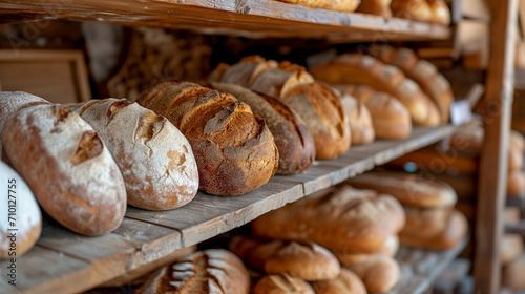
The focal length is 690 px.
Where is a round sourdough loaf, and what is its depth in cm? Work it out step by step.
Pixel: (218, 137)
Opposite edges: (162, 84), (266, 182)
Span in pixels = sqrt((266 - 162)^2 + (182 - 84)^2) = 143 px
Actual span: about 20.5 cm
Depth = focal length * actual span / span in pixels = 690 * 20.5 / 143 = 98.9 cm
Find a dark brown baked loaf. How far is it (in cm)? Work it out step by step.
Pixel: (336, 219)
Opposite edges: (251, 223), (403, 217)
Span in pixels = sqrt((403 - 251)^2 + (223 - 217)^2) = 152 px
Actual span: about 30.6 cm
Depth = focal length * actual span / span in pixels = 690 * 30.6 / 152 = 138.9 cm
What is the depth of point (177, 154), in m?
0.929
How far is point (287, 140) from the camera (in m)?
1.077
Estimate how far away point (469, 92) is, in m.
1.788
